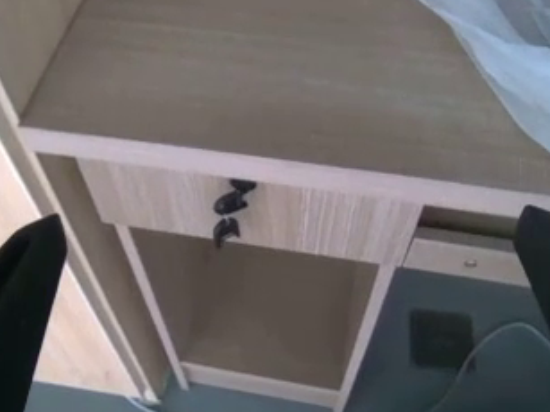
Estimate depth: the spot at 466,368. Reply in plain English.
1030 mm from the camera.
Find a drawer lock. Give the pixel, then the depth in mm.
233,208, 454 mm
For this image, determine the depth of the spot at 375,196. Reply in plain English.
The depth is 425 mm.
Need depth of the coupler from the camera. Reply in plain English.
I don't see the coupler anywhere in the frame.
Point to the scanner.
I can't see the scanner here.
